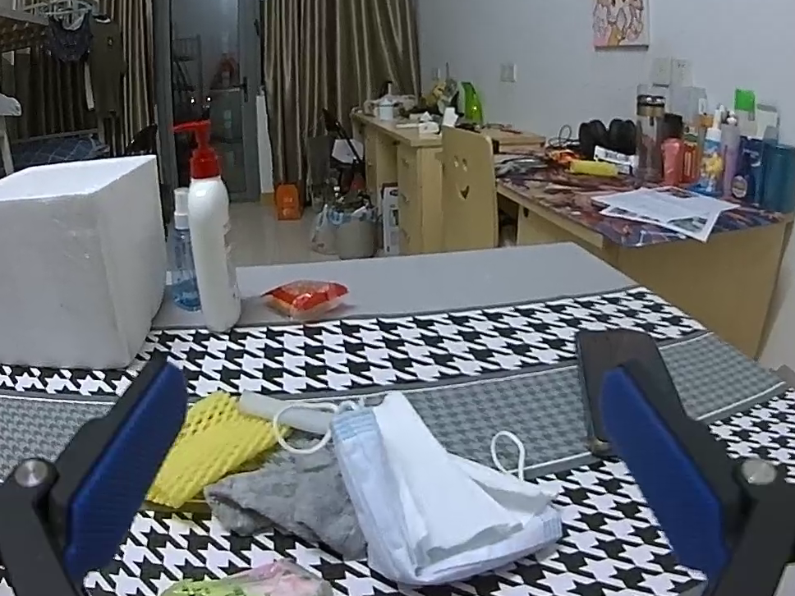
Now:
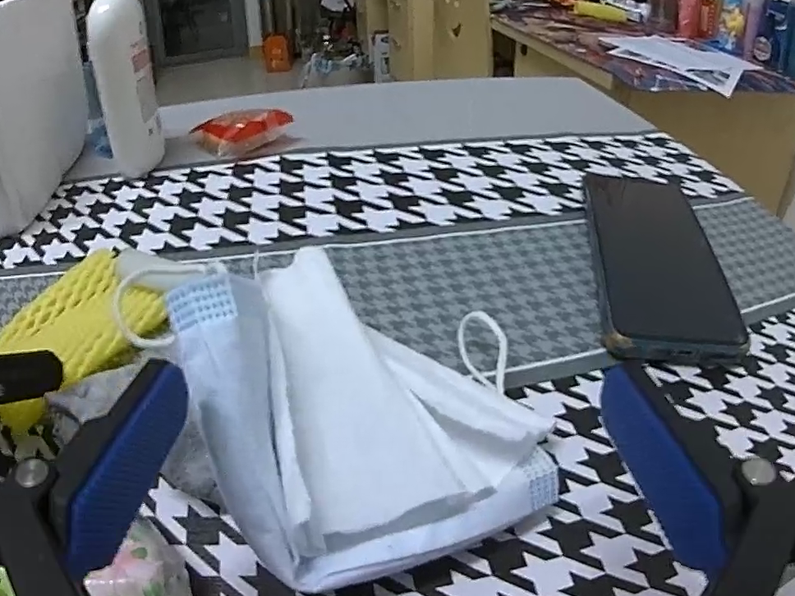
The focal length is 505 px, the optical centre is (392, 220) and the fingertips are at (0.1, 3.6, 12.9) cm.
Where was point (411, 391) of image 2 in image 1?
[467, 474]
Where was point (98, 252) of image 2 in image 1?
[219, 392]
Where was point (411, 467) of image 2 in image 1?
[476, 511]
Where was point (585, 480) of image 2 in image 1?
[579, 529]
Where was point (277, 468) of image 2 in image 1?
[401, 511]
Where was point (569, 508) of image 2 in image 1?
[569, 545]
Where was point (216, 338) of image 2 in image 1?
[367, 442]
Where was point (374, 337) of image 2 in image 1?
[440, 446]
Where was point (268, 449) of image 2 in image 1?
[396, 501]
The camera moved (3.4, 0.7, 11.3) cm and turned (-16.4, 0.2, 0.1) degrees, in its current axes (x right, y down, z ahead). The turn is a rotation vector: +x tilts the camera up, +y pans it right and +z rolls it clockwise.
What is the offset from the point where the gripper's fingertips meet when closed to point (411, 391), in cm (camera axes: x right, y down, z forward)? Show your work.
Same point in image 1: (467, 474)
Lens distortion: too large to triangulate
Depth ≈ 15.3 cm
Right of the camera ≈ 0.6 cm
Down from the camera ≈ 5.4 cm
From the fingertips = (right, down, depth) - fingertips = (0.6, 5.4, 15.3) - (0.1, 3.6, 12.9) = (0.5, 1.8, 2.4) cm
Between the fingers? no
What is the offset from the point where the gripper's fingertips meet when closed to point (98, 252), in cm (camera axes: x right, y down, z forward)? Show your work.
Same point in image 1: (219, 392)
Lens distortion: too large to triangulate
Depth ≈ 24.2 cm
Right of the camera ≈ -16.1 cm
Down from the camera ≈ 1.8 cm
From the fingertips = (right, down, depth) - fingertips = (-16.1, 1.8, 24.2) - (0.1, 3.6, 12.9) = (-16.2, -1.8, 11.3) cm
Between the fingers? no
